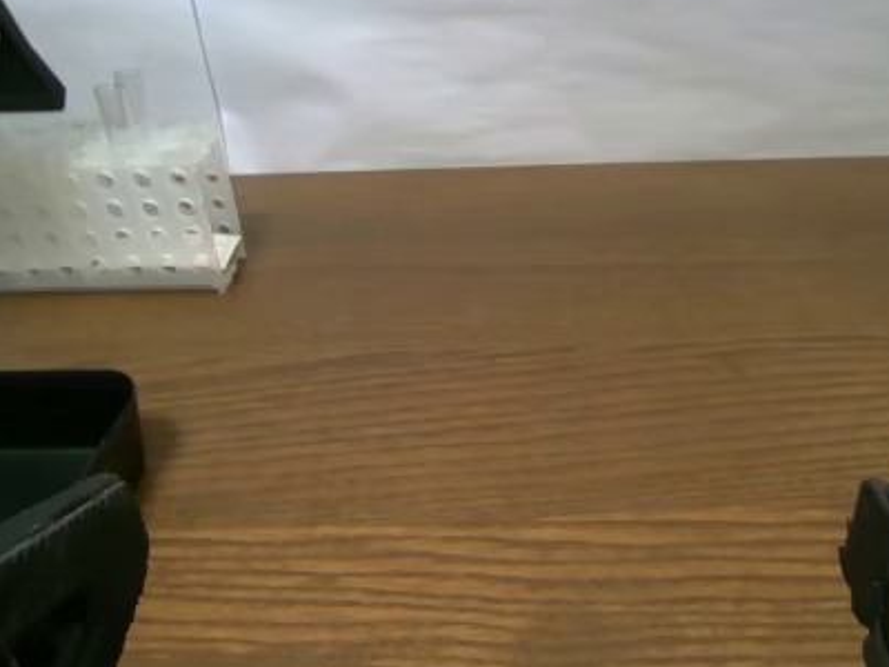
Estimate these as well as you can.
Tell the distance of the fingers tips to the rack at (72, 205).
A. 42.9 centimeters B. 90.3 centimeters
A
